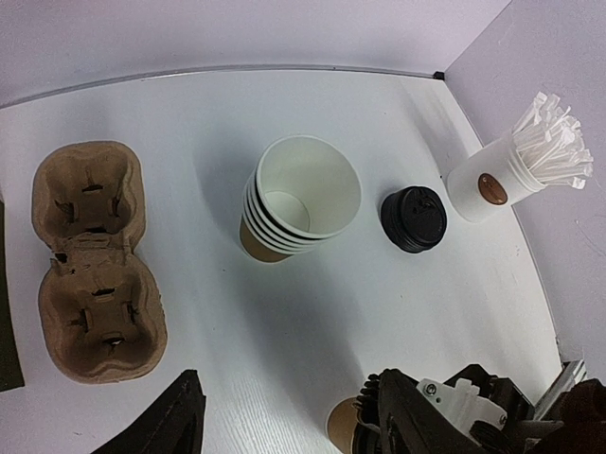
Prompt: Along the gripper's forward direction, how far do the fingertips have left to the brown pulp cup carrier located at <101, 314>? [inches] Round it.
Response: approximately 5 inches

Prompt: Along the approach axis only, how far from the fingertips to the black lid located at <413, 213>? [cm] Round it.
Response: approximately 31 centimeters

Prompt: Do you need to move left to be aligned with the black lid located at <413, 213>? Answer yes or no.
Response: no

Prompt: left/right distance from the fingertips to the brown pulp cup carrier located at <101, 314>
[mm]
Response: left by 175 millimeters

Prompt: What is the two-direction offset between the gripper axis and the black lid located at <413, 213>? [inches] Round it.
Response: right by 6 inches / down by 3 inches

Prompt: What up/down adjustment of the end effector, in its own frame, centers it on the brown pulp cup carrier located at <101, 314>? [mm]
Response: down by 96 millimeters

